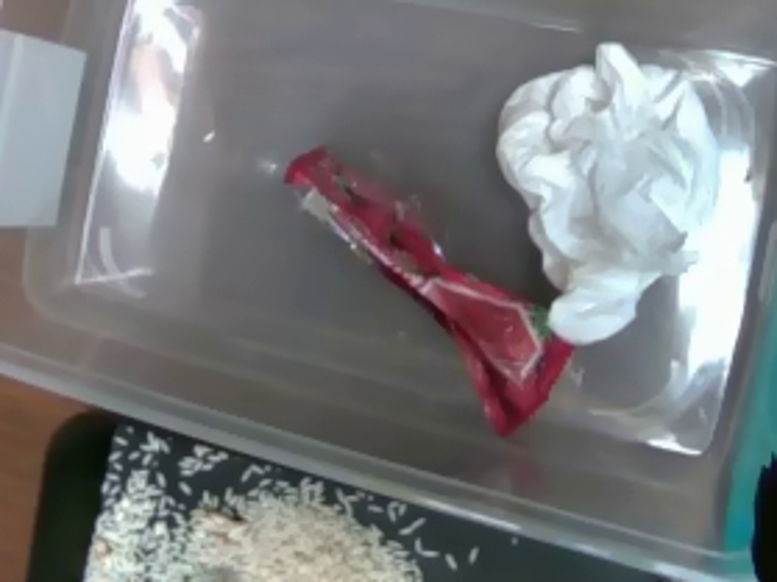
Edge to edge, the white napkin spans 2.7 inches.
From where the picture was taken, the red wrapper is about 14.0 inches away.
